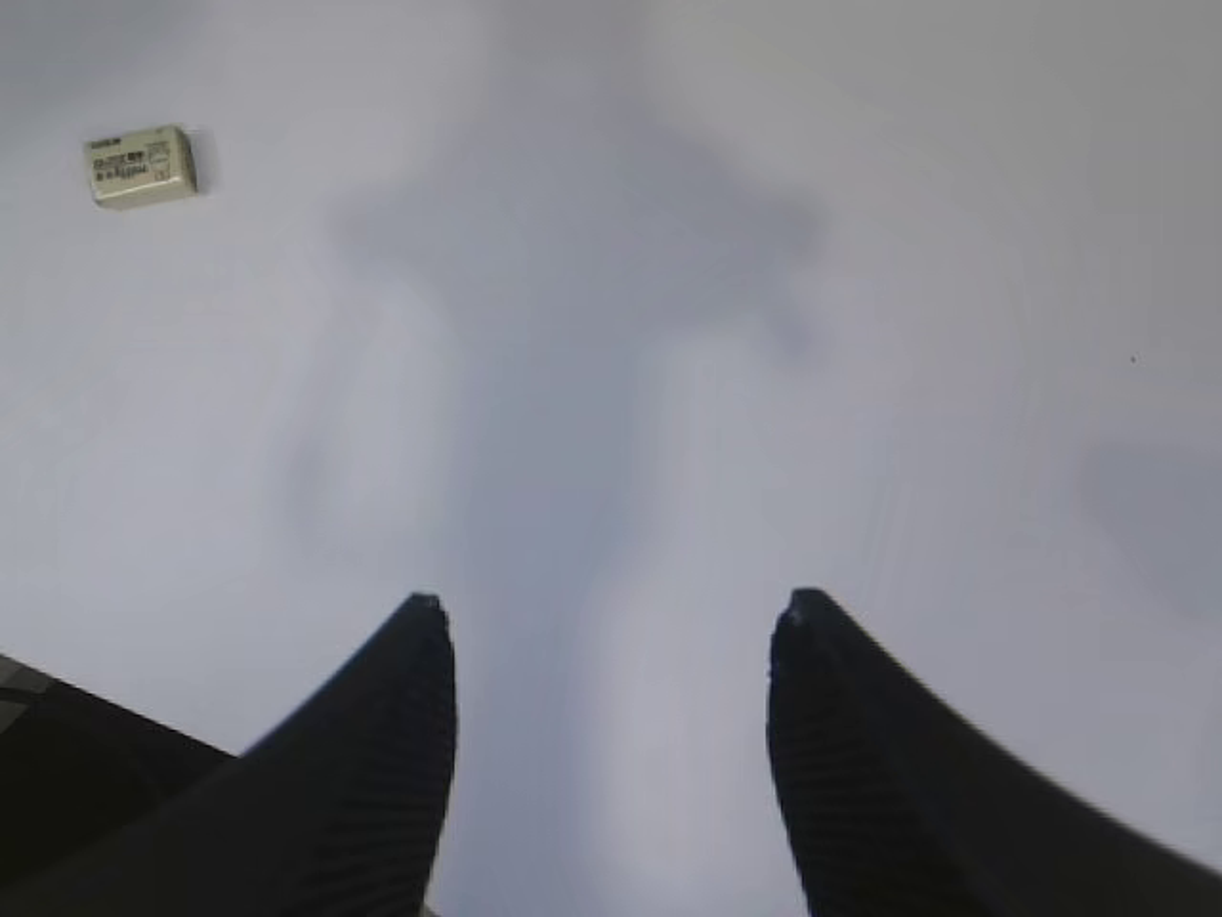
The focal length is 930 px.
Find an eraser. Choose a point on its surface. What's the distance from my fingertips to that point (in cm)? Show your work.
Where the fingertips would meet: at (605, 619), depth ~ 12.1 cm
Eraser: at (140, 167), depth ~ 32.7 cm
Forward = object depth - fingertip depth = 32.7 - 12.1 = 20.6 cm
Right of the fingertips ~ -16.3 cm
Down from the fingertips ~ -11.4 cm
Straight-line distance = sqrt(forward**2 + right**2 + down**2) = sqrt(20.6**2 + (-16.3)**2 + (-11.4)**2) = 28.6 cm
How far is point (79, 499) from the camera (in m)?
0.337
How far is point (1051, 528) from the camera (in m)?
0.332
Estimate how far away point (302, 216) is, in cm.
33.8
